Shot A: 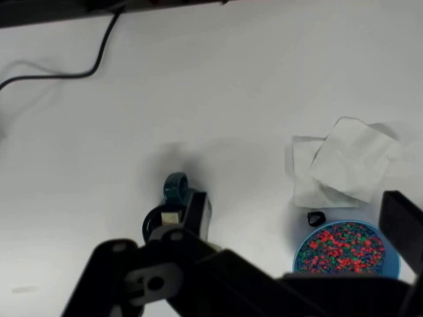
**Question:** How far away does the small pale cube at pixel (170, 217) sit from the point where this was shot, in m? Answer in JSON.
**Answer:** {"value_m": 0.522}

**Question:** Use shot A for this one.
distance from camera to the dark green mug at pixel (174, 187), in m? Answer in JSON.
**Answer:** {"value_m": 0.525}

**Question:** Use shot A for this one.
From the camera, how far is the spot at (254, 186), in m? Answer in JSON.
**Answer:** {"value_m": 0.575}

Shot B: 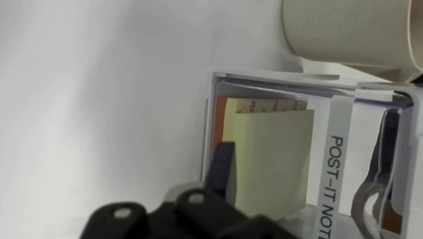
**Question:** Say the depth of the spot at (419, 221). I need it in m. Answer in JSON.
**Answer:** {"value_m": 0.197}

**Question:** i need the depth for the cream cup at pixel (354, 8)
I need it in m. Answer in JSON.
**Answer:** {"value_m": 0.266}

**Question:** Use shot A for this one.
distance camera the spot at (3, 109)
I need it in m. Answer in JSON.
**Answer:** {"value_m": 0.610}

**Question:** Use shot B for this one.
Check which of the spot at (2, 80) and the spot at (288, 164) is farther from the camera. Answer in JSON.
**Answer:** {"value": "spot at (288, 164)"}

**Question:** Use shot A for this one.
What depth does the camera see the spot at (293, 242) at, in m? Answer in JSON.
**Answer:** {"value_m": 0.592}

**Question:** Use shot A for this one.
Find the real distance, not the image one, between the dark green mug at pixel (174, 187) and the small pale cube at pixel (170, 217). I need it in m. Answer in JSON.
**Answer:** {"value_m": 0.049}

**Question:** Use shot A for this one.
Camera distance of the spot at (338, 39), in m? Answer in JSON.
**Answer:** {"value_m": 0.493}

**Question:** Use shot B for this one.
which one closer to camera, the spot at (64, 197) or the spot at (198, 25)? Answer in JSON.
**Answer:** {"value": "spot at (64, 197)"}

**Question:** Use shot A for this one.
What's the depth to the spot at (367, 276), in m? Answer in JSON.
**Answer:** {"value_m": 0.093}

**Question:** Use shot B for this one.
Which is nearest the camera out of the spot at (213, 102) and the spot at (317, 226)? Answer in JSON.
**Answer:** {"value": "spot at (317, 226)"}

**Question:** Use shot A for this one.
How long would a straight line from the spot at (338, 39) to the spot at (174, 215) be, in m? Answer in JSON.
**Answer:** {"value_m": 0.377}

